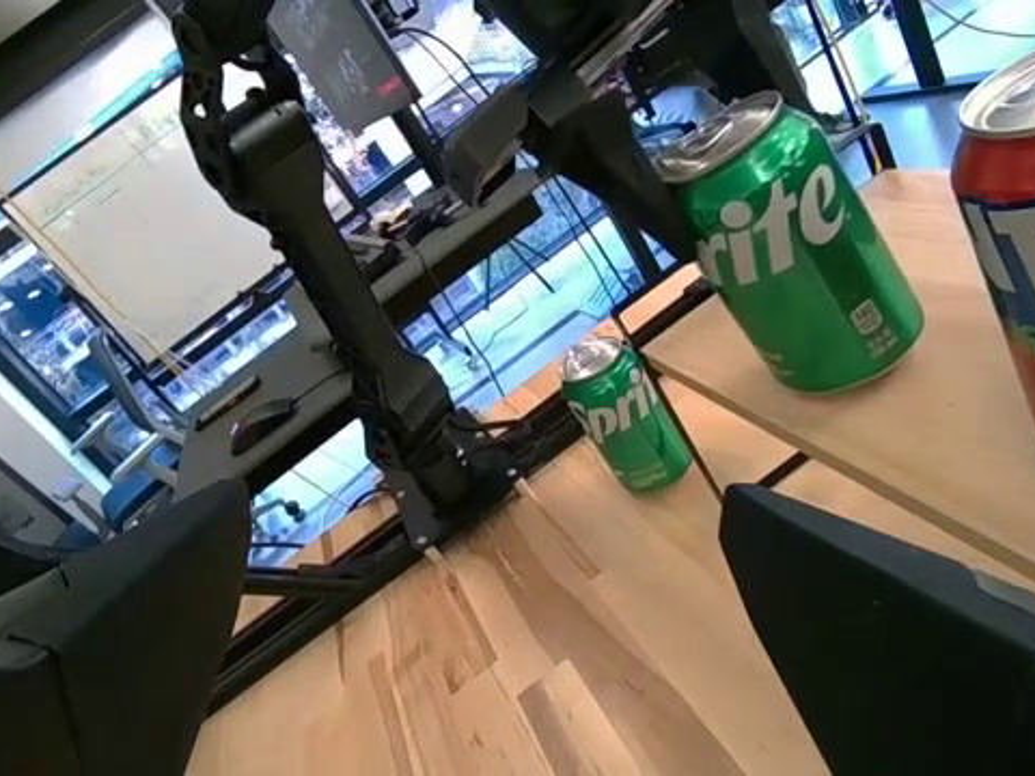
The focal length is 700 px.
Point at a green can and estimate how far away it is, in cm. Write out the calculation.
Pixel: (609, 391)
Edge pixels: (581, 344), (663, 486)
Size in pixels = √((663 - 581)² + (486 - 344)²) = 164 px
Physical size ≈ 13.0 cm
Depth = focal length × physical size / size in pixels = 700 × 13.0 / 164 = 55.5 cm
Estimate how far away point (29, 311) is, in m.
3.295
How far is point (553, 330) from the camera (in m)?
3.023
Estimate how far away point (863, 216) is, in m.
0.279
